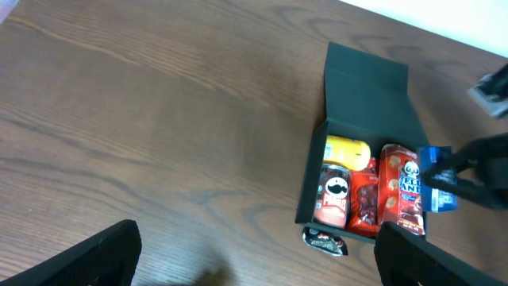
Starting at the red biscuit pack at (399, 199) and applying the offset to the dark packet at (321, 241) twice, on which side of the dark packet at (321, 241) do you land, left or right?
left
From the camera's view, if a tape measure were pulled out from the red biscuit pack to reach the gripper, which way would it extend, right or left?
left
